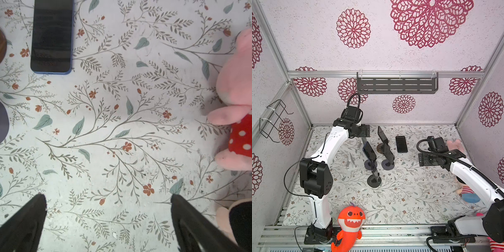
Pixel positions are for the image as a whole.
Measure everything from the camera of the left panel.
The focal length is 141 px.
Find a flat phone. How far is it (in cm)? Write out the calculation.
Position in the image: (51, 35)
Endpoints: (32, 36), (72, 37)
Apparent size = √((72 - 32)² + (37 - 36)²) = 40 px
Physical size ≈ 7.1 cm
Depth = focal length × physical size / apparent size = 141 × 7.1 / 40 = 25.0 cm
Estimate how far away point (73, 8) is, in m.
0.270
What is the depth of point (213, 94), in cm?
26.3
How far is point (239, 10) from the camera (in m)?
0.286
